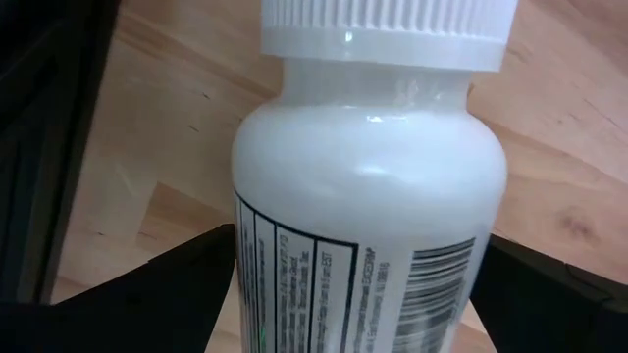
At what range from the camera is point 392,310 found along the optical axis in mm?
65

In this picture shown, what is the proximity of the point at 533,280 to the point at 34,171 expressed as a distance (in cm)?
14.0

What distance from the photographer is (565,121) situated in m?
0.09

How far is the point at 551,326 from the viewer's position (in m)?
0.07

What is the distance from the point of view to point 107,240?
0.403 ft

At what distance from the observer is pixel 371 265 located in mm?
60

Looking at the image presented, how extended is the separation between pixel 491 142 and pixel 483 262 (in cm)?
4.0

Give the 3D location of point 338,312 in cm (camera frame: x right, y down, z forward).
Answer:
(0.4, 2.7, 6.5)

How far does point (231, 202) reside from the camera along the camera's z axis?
11.2cm

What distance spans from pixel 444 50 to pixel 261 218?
1.82 inches

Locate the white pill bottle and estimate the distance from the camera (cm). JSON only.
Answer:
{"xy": [368, 186], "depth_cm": 5.6}

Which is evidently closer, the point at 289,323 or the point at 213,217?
the point at 289,323

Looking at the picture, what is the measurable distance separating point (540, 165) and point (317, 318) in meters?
0.08

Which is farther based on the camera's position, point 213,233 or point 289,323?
point 213,233

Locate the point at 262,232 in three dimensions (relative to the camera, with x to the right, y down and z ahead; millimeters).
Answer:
(-11, 11, 67)

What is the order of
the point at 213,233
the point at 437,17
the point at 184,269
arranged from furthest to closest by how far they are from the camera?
the point at 213,233 → the point at 184,269 → the point at 437,17

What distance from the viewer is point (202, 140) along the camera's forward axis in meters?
0.10

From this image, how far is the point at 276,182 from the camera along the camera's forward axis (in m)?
0.06
